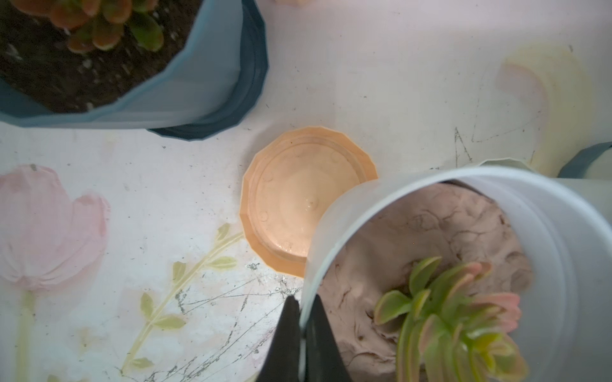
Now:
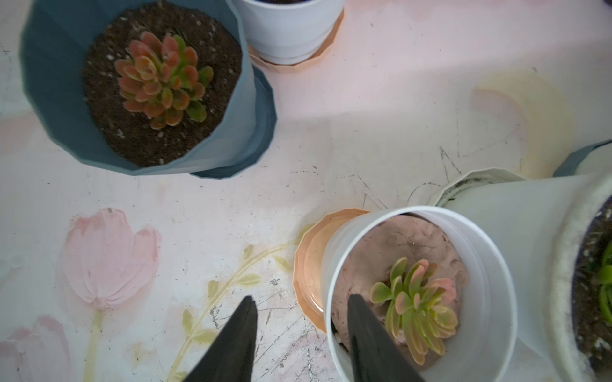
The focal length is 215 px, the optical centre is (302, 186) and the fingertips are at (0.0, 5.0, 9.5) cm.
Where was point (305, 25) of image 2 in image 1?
out of view
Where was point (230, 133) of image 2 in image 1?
[199, 72]
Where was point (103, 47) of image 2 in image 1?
out of view
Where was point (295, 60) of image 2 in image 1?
out of view
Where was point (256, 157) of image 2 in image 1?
[239, 116]
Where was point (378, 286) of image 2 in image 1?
[390, 296]
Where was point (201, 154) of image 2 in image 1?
[151, 100]
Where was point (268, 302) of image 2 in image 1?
[245, 288]
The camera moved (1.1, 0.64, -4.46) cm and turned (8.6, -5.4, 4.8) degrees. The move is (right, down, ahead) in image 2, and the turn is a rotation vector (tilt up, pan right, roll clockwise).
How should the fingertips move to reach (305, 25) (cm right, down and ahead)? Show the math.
Same point in image 1: out of view, so can't triangulate
Estimated depth ≈ 17.4 cm
Right of the camera ≈ 0.3 cm
Down from the camera ≈ -12.2 cm
From the fingertips = (right, down, depth) - fingertips = (0.3, -12.2, 17.4) - (0.0, 5.0, 9.5) = (0.3, -17.2, 7.9) cm
Is that point where the fingertips would close? no
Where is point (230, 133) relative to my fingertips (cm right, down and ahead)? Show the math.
Same point in image 1: (199, 72)
Lens distortion: small, but non-square pixels can throw off triangulation
Estimated depth ≈ 14.7 cm
Right of the camera ≈ -4.9 cm
Down from the camera ≈ -3.4 cm
From the fingertips = (right, down, depth) - fingertips = (-4.9, -3.4, 14.7) - (0.0, 5.0, 9.5) = (-4.9, -8.4, 5.2) cm
Is that point where the fingertips would close? no
